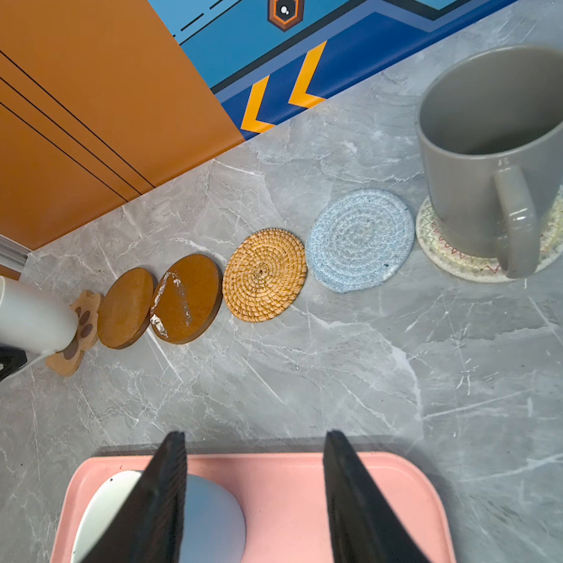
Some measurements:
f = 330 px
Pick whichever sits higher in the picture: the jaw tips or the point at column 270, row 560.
the jaw tips

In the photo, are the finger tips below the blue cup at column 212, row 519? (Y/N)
N

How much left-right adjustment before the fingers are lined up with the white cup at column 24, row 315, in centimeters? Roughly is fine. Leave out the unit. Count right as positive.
-29

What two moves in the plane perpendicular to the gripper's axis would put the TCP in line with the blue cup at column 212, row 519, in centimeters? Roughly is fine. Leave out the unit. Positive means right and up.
[-3, -17]

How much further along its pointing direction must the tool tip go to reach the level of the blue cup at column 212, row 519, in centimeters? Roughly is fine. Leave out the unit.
7

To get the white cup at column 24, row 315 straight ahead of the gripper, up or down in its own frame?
down

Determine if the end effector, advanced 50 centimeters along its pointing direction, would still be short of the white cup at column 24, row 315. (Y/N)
N

